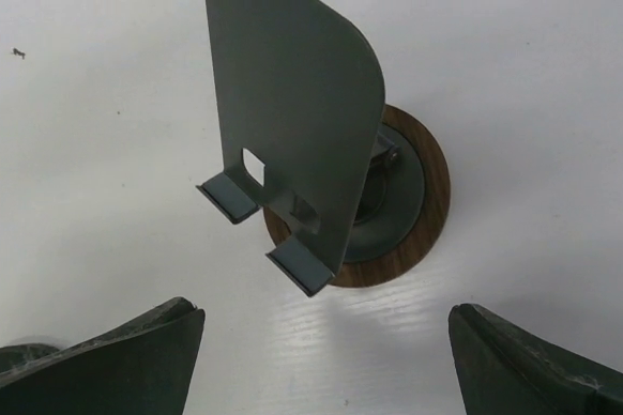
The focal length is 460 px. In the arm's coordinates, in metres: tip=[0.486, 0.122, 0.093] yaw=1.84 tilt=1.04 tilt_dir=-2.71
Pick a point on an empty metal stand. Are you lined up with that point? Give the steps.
Empty metal stand: pixel (299, 117)
Going straight down, the gripper lands at: (367, 315)
Error right in the image ≈ -0.003 m
Error up in the image ≈ 0.057 m
Image right, in the arm's axes = (cos(yaw), sin(yaw)) = (cos(1.84), sin(1.84)) = (-0.266, 0.964)
Image up, in the arm's axes = (-sin(yaw), cos(yaw)) = (-0.964, -0.266)
Move = error right · image right + error up · image up = -0.003 · (-0.266, 0.964) + 0.057 · (-0.964, -0.266) = (-0.054, -0.018) m
New position = tip + move = (0.486, 0.122) + (-0.054, -0.018) = (0.432, 0.104) m
Length of the move = √((-0.054)² + (-0.018)²) = 0.057 m
Lined up (within 0.02 m)? 0.057 ≥ 0.02, so no
